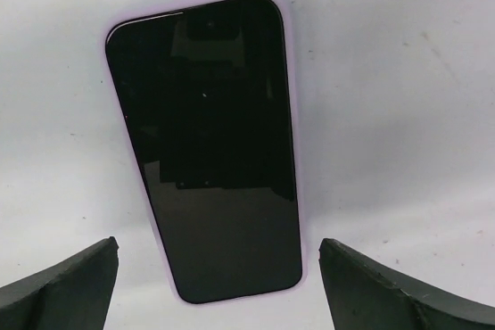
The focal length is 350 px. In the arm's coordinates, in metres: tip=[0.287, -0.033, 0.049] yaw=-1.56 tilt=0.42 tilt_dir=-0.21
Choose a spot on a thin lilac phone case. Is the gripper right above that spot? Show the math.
Thin lilac phone case: pixel (285, 42)
Going straight down, the gripper lands at: (212, 211)
Offset right in the image: about 0.033 m
Offset up in the image: about 0.077 m
Image right, in the arm's axes = (cos(yaw), sin(yaw)) = (cos(-1.56), sin(-1.56)) = (0.011, -1.000)
Image up, in the arm's axes = (-sin(yaw), cos(yaw)) = (1.000, 0.011)
Move = offset right * image right + offset up * image up = 0.033 * (0.011, -1.000) + 0.077 * (1.000, 0.011) = (0.077, -0.032) m
New position = tip + move = (0.287, -0.033) + (0.077, -0.032) = (0.364, -0.065) m
Distance to move = sqrt(0.077^2 + (-0.032)^2) = 0.083 m
Lined up (within 0.02 m)? 0.083 >= 0.02, so no
